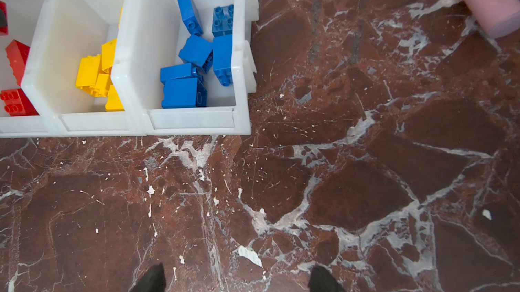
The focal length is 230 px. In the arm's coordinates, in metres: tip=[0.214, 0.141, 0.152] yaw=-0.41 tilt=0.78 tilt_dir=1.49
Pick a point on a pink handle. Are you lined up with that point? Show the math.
Pink handle: pixel (484, 3)
Going straight down, the gripper lands at: (276, 236)
Error right in the picture: about 0.193 m
Error up in the picture: about 0.186 m
Picture right, in the arm's axes = (cos(yaw), sin(yaw)) = (cos(-0.41), sin(-0.41)) = (0.917, -0.399)
Picture up, in the arm's axes = (-sin(yaw), cos(yaw)) = (0.399, 0.917)
Move = error right * picture right + error up * picture up = 0.193 * (0.917, -0.399) + 0.186 * (0.399, 0.917) = (0.251, 0.094) m
Goal = tip + move = (0.214, 0.141) + (0.251, 0.094) = (0.465, 0.235) m
Length of the move = sqrt(0.251^2 + 0.094^2) = 0.268 m
Lined up (within 0.02 m)? 0.268 >= 0.02, so no
